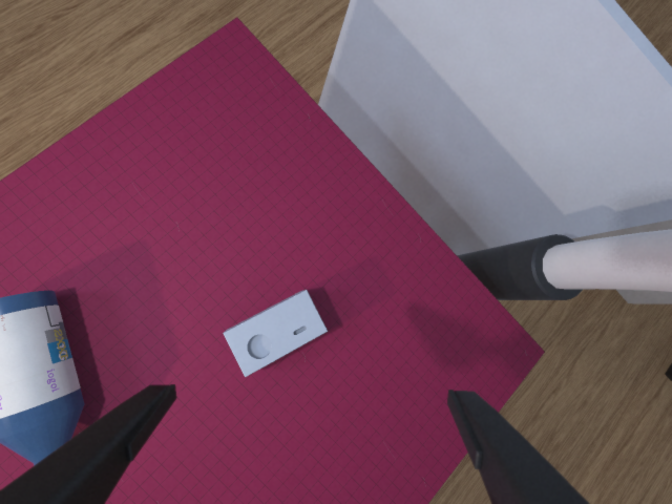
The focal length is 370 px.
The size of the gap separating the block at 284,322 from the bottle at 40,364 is 0.14 meters.
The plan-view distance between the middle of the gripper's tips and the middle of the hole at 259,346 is 0.02 meters.
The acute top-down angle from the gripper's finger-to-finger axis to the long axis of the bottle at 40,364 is 71°.
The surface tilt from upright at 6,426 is 75°.
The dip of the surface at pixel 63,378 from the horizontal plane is 69°.
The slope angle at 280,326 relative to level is 0°.
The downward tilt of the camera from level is 76°.
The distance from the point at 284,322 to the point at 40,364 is 0.22 meters.
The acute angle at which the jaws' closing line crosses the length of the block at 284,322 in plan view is 28°.
